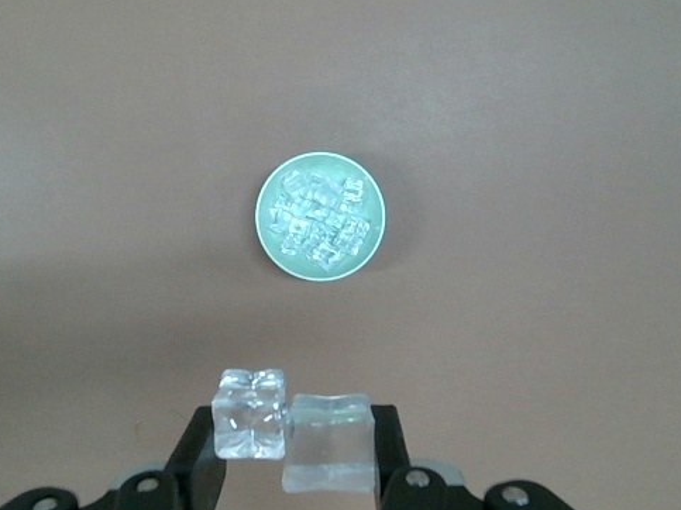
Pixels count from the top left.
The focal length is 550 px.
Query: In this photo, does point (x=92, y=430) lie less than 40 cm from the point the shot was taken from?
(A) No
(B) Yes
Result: (A) No
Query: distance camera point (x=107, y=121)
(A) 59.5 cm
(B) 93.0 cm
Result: (A) 59.5 cm
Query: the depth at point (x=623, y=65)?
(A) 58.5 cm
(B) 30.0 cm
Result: (A) 58.5 cm
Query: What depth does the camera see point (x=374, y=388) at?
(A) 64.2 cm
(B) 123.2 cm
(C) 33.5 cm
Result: (A) 64.2 cm
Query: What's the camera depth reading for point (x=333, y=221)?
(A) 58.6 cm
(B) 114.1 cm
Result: (A) 58.6 cm
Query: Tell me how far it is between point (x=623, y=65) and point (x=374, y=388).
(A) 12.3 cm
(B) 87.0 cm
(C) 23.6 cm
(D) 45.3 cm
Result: (D) 45.3 cm
